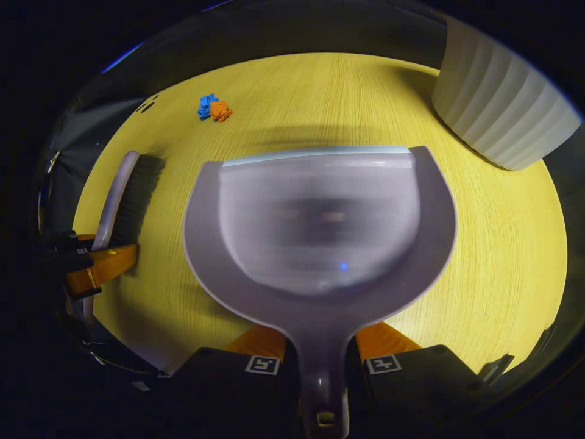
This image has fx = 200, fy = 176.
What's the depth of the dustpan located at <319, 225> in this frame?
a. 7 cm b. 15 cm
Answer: b
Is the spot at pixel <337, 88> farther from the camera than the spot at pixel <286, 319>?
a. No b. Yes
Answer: b
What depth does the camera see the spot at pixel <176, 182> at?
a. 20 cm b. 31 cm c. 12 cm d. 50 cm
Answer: a
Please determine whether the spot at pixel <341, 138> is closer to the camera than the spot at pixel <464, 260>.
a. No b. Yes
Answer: a
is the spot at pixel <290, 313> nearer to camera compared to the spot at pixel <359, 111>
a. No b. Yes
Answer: b
